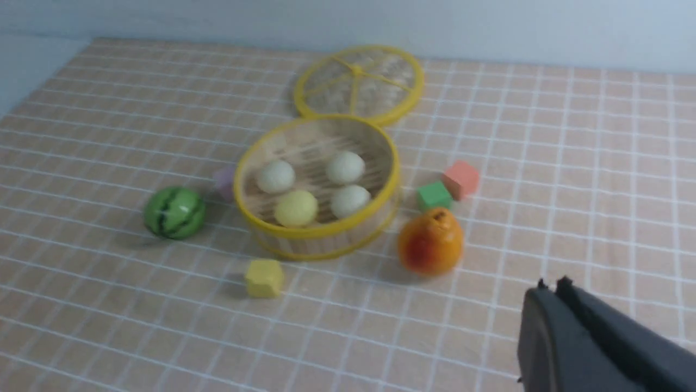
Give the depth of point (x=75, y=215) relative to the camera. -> 78.4 centimetres
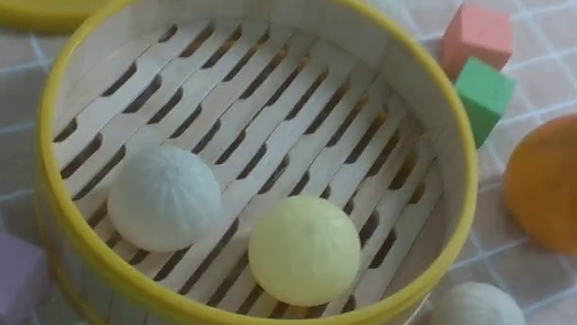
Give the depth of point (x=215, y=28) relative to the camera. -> 50.3 centimetres
